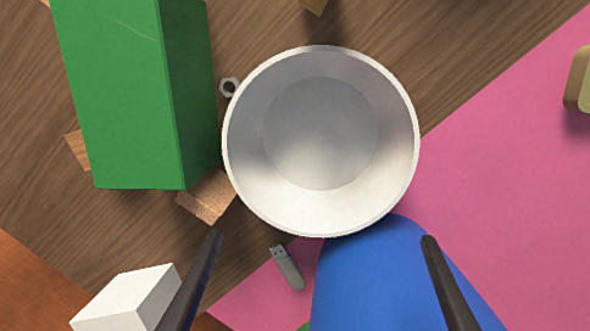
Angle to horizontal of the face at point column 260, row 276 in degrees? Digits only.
0
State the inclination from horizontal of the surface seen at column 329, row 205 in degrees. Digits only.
67
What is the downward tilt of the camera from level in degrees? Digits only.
72
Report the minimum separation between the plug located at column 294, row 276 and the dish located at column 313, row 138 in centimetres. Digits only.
4.6
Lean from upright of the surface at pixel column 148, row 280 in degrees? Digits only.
0
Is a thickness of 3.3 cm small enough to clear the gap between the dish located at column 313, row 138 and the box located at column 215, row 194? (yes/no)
No.
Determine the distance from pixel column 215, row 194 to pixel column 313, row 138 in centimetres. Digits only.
8.0
